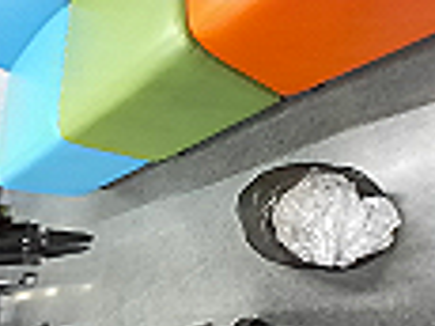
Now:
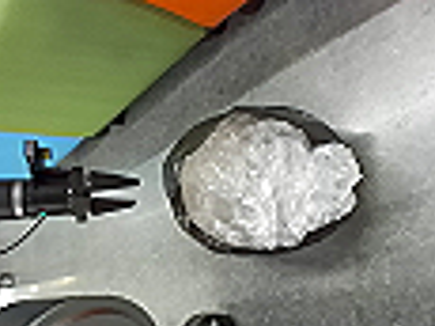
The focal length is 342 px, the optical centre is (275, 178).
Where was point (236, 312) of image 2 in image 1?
[274, 321]
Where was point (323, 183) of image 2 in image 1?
[375, 224]
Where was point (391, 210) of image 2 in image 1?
[414, 250]
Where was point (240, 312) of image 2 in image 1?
[277, 321]
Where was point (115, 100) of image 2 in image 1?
[194, 137]
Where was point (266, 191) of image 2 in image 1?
[328, 224]
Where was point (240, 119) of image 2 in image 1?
[312, 171]
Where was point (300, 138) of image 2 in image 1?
[351, 189]
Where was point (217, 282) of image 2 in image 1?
[259, 295]
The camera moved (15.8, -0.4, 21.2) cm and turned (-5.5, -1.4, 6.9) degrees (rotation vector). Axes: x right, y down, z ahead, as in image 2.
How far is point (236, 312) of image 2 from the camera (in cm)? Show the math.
Same point in image 1: (274, 321)
Lens distortion: small
Without the rotation = (274, 321) rotated by (5.5, 1.4, -6.9) degrees = (297, 283)
Parallax in x = 297 - 236 = 61 px
Pixels from centre = 297 - 275 = 22 px
Depth = (focal length × move right - pixels from centre × move ahead) / parallax = (342 × 15.8 - 22 × 21.2) / 61 = (5403.6 - 466.4) / 61 = 4937.2 / 61 = 80.9 cm
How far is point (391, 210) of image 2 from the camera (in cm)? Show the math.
Same point in image 1: (414, 250)
Lens distortion: small
Without the rotation = (414, 250) rotated by (5.5, 1.4, -6.9) degrees = (428, 199)
Parallax in x = 428 - 391 = 37 px
Pixels from centre = 428 - 275 = 153 px
Depth = (focal length × move right - pixels from centre × move ahead) / parallax = (342 × 15.8 - 153 × 21.2) / 37 = (5403.6 - 3243.6) / 37 = 2160 / 37 = 58.4 cm
